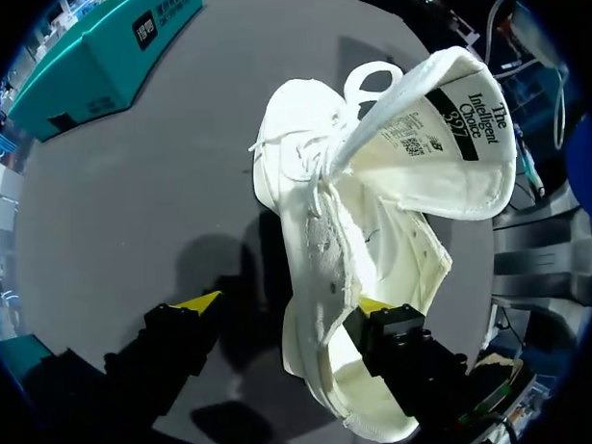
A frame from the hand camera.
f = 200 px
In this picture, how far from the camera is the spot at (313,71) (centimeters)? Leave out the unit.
22.3
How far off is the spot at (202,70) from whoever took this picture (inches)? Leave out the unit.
7.7
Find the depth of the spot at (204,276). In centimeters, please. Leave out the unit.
16.4
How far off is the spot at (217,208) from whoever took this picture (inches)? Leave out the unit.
6.9
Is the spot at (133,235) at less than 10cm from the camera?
nope
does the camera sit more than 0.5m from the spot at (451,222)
nope
